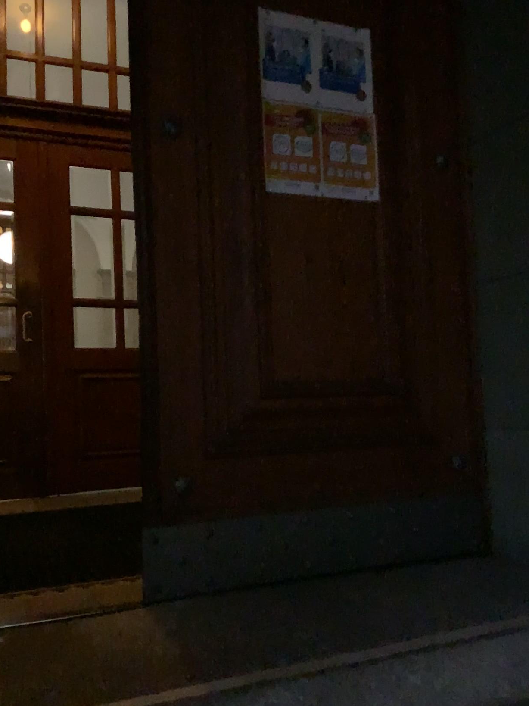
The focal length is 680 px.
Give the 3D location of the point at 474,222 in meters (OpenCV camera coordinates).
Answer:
(0.76, -0.47, 2.46)

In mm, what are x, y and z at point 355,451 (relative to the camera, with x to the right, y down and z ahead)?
(297, 325, 2243)

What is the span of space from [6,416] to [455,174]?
12.1 feet

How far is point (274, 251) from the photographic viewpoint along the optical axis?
219 cm

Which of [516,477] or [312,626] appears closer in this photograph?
[312,626]

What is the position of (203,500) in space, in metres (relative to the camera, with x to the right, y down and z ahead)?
(-0.18, 0.44, 2.04)

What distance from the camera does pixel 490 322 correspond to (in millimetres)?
2384

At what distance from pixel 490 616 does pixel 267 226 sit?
4.26ft

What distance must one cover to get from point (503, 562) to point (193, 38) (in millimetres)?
1930

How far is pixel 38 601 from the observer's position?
2.05 metres

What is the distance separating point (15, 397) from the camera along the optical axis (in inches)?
195

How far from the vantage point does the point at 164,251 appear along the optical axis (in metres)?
2.04

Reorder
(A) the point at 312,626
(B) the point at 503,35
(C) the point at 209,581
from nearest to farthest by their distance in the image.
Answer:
(A) the point at 312,626
(C) the point at 209,581
(B) the point at 503,35

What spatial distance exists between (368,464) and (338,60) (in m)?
1.37

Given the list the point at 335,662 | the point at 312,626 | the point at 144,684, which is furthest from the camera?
the point at 312,626

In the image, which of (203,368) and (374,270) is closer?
(203,368)

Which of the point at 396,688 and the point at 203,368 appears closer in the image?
the point at 396,688

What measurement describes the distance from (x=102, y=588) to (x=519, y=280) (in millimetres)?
1677

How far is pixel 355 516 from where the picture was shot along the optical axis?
219 centimetres

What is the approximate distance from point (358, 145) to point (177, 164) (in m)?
0.65

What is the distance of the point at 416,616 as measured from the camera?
170 centimetres

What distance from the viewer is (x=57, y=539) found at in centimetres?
316

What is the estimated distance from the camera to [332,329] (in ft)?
7.37
